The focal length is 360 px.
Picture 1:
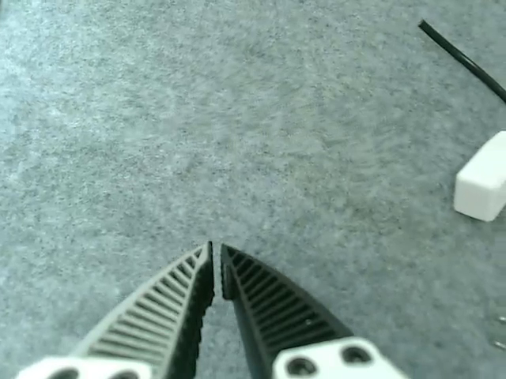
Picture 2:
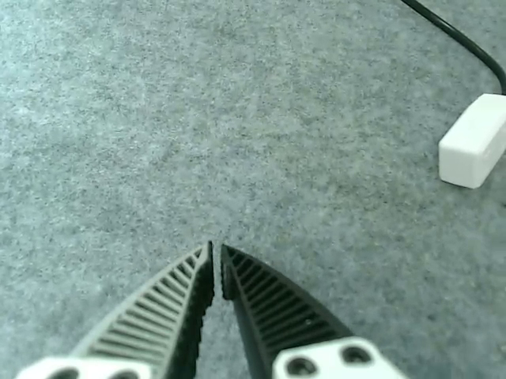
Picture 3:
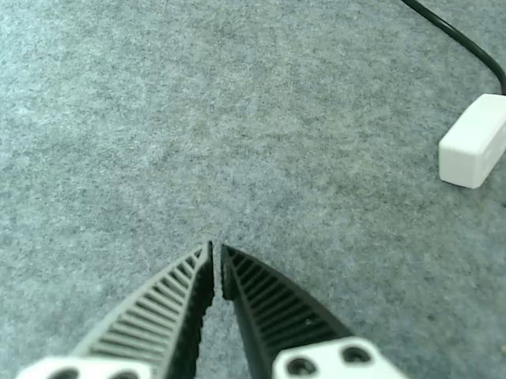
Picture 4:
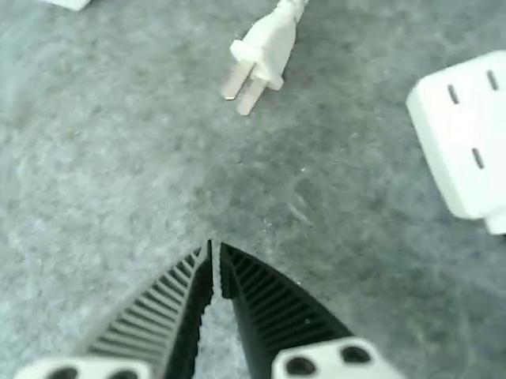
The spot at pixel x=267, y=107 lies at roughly 12 cm from the camera.
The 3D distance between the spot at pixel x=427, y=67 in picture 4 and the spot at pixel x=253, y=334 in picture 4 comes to 9 cm.
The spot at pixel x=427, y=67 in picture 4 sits 11 cm from the camera.
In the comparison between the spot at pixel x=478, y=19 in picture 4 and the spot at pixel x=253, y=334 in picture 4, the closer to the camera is the spot at pixel x=253, y=334 in picture 4.
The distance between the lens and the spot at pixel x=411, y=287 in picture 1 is 18 cm.
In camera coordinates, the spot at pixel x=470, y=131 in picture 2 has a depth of 17 cm.
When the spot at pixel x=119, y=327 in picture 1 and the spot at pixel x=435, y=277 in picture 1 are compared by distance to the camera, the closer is the spot at pixel x=119, y=327 in picture 1.
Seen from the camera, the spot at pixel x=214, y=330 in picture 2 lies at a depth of 16 cm.
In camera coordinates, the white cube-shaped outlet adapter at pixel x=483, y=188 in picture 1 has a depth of 17 cm.
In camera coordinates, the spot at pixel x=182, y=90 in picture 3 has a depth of 20 cm.
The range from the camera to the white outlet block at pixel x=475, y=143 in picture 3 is 17 cm.
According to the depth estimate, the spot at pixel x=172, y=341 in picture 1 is 8 cm from the camera.
